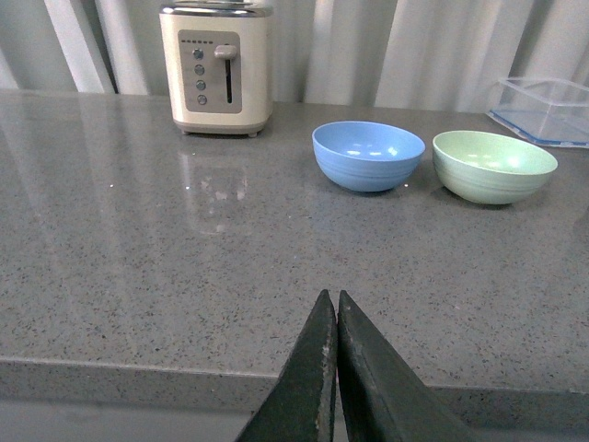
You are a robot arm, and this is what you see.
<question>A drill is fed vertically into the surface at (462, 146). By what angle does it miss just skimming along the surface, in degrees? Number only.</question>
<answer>29</answer>
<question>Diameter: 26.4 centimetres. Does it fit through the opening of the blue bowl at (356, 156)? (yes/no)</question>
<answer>No</answer>
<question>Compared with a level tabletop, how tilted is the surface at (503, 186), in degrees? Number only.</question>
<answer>73</answer>
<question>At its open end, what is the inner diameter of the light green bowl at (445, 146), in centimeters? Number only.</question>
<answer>12.5</answer>
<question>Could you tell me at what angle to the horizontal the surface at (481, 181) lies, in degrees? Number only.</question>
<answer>72</answer>
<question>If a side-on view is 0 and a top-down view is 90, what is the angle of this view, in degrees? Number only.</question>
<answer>31</answer>
